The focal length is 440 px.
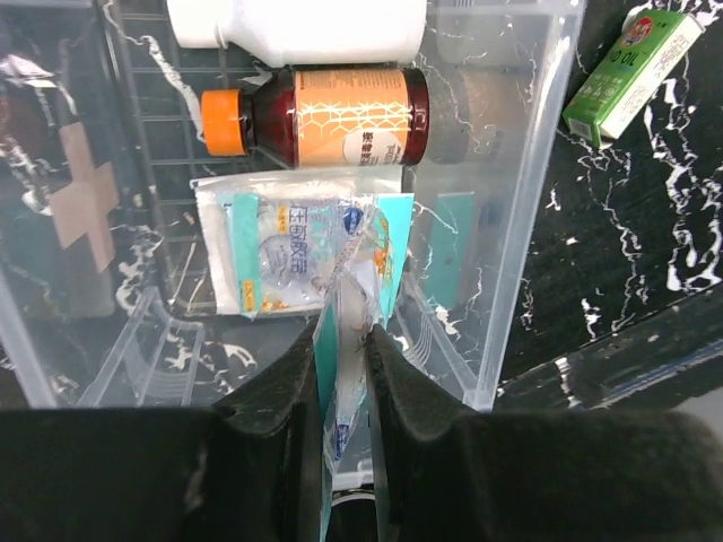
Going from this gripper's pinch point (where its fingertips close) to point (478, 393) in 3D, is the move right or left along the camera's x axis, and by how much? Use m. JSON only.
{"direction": "right", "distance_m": 0.051}

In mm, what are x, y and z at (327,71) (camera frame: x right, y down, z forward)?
(-11, -88, 191)

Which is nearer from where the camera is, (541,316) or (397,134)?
(397,134)

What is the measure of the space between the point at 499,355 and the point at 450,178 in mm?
126

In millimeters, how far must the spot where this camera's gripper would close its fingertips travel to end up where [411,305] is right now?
145

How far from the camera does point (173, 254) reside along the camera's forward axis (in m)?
0.255

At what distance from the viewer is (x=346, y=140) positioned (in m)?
0.192

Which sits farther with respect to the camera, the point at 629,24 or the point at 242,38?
the point at 629,24

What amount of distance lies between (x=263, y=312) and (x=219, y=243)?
0.045 meters

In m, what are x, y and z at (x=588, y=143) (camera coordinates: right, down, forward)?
(0.138, -0.076, 0.258)

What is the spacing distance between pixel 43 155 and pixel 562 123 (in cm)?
24.9

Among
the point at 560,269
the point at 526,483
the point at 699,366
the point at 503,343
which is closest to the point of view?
the point at 526,483

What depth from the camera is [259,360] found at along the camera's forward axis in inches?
11.90

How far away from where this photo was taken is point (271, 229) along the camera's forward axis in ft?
0.718

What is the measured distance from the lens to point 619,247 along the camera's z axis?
298mm

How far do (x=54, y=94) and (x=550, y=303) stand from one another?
12.28 inches

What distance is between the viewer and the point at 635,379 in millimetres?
369

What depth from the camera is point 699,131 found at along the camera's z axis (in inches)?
10.37

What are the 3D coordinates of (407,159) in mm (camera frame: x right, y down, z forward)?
(25, -53, 205)

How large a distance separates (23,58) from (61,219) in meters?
0.091

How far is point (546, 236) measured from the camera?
11.22 inches

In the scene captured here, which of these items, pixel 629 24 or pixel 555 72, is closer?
pixel 555 72

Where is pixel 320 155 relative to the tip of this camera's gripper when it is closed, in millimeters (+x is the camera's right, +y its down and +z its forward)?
(-13, -72, 47)

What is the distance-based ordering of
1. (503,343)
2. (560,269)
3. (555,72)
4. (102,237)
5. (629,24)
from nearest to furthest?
(555,72), (503,343), (102,237), (629,24), (560,269)

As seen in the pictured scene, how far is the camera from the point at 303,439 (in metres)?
0.063

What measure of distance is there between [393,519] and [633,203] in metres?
0.292

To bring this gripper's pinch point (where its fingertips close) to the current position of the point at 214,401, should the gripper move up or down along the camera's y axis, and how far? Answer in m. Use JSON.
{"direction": "down", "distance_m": 0.070}
